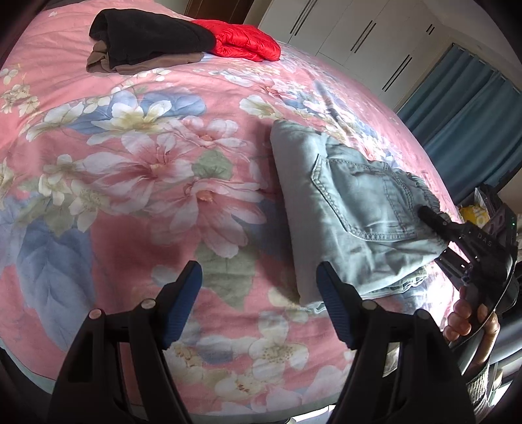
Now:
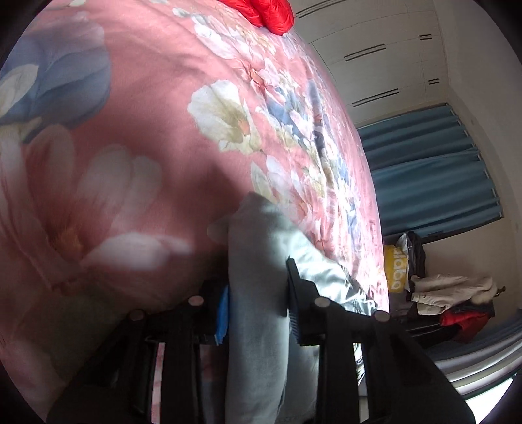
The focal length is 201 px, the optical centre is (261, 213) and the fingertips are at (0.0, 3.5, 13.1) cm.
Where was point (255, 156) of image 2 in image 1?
[280, 119]
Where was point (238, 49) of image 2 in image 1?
[254, 80]
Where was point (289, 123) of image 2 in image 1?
[303, 108]
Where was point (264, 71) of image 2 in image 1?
[275, 85]
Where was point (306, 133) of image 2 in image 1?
[320, 110]
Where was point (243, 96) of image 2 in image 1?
[265, 99]
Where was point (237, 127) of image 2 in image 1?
[266, 110]
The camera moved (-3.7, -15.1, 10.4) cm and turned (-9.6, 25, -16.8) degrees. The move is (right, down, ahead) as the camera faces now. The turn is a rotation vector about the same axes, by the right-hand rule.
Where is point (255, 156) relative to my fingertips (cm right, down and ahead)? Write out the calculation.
Match in image 1: (280, 119)
Lens distortion: too large to triangulate
Depth ≈ 15.7 cm
Right of the camera ≈ -0.5 cm
Down from the camera ≈ -4.6 cm
From the fingertips = (right, down, depth) − fingertips = (-0.5, -4.6, 15.7) − (0.0, 3.5, 13.1) = (-0.5, -8.1, 2.6) cm
Between the fingers? no
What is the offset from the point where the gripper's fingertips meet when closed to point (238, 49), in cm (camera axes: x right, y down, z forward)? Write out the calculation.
Match in image 1: (254, 80)
Lens distortion: large, but it mostly cancels out here
Without the rotation = (254, 80) rotated by (9.6, -25, 16.8) degrees = (208, 2)
Parallax in y = 2 − 49 = -47 px
Pixels from centre = 2 − 213 = -211 px
Depth = (focal length × move down − pixels from centre × move ahead) ÷ parallax = (201 × (-15.1) − (-211) × 10.4) ÷ (-47) = (-3035.1 − (-2194.4)) ÷ (-47) = -840.7 ÷ (-47) = 17.9 cm
Right of the camera ≈ -2.7 cm
Down from the camera ≈ -19.6 cm
From the fingertips = (right, down, depth) − fingertips = (-2.7, -19.6, 17.9) − (0.0, 3.5, 13.1) = (-2.7, -23.1, 4.8) cm
Between the fingers? no
